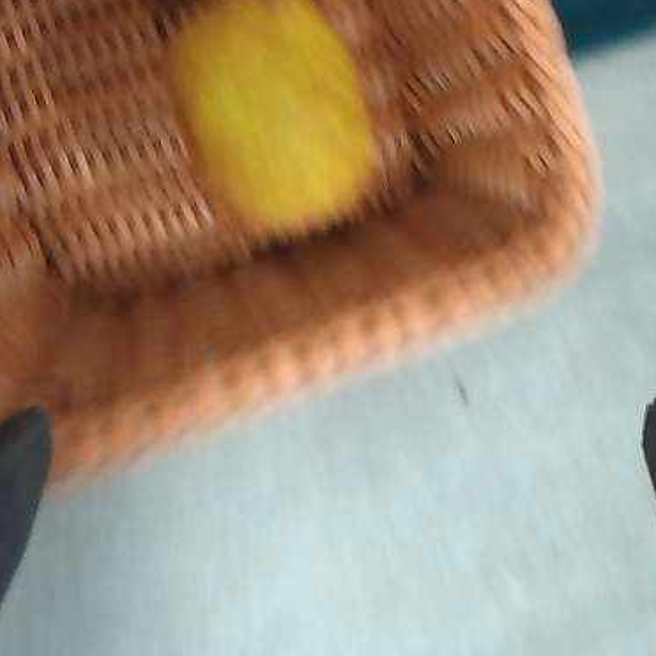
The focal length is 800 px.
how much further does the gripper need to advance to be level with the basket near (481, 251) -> Approximately 11.0 centimeters.
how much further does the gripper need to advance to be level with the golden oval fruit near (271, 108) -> Approximately 11.5 centimeters.
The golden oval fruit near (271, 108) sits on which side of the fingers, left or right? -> Left, no doubt.
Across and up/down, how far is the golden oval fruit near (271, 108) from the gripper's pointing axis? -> It's 2.3 centimeters left and 2.5 centimeters up in the gripper's frame.
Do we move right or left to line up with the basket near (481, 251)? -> Right!
